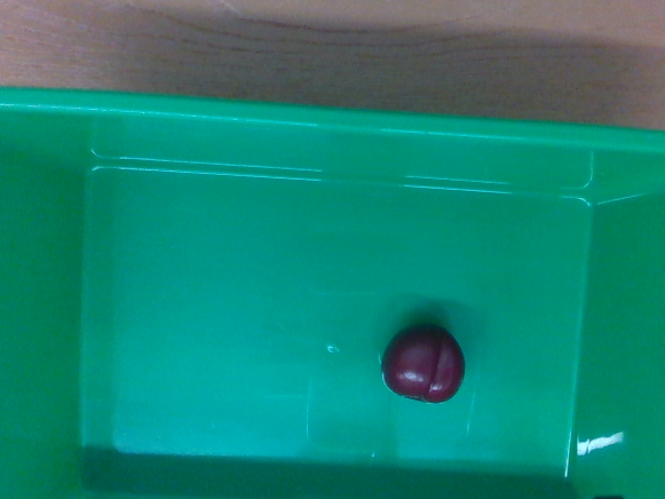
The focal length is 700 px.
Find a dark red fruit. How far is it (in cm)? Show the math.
Position in the image: (424, 364)
Edges: (381, 363), (464, 363)
Size in pixels = 464 - 381 = 83 px
True size: about 5.3 cm
Depth = focal length * true size / size in pixels = 700 * 5.3 / 83 = 44.7 cm
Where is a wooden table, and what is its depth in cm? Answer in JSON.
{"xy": [332, 38], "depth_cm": 46.2}
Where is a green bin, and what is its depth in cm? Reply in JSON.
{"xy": [332, 135], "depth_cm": 35.4}
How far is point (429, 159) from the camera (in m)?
0.410
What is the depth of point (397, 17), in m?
0.462
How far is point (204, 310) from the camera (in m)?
0.479
